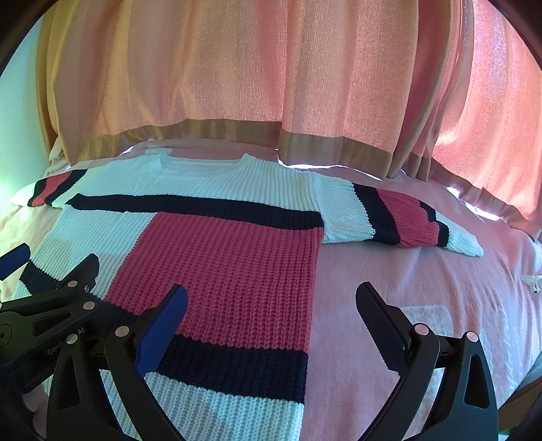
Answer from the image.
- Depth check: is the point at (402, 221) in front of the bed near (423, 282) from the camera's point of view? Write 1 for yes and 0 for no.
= 0
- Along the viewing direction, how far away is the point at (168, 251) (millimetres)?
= 251
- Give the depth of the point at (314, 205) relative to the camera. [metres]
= 0.347
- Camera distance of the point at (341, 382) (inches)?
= 6.2
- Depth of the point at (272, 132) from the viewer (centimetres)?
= 46.8
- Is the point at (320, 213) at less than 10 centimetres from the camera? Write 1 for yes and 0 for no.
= 0
